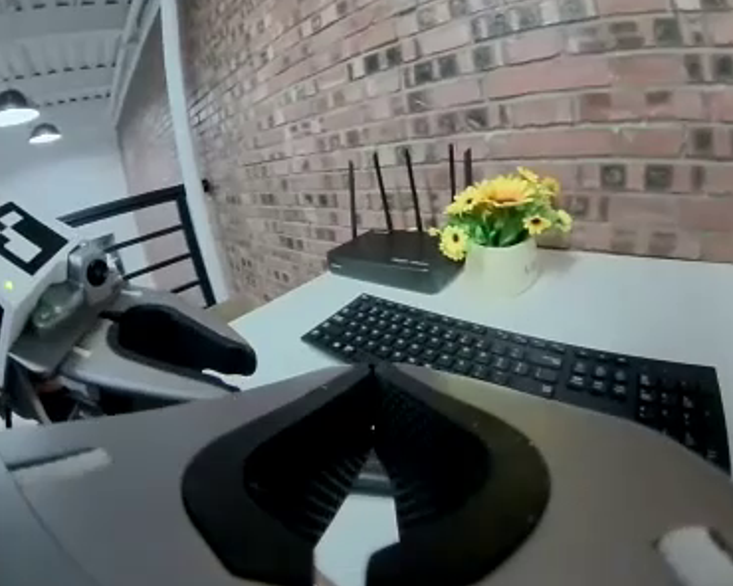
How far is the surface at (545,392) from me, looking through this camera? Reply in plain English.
It's about 239 mm away.
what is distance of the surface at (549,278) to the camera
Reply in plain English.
About 449 mm from the camera.
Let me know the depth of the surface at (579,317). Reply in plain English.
348 mm.
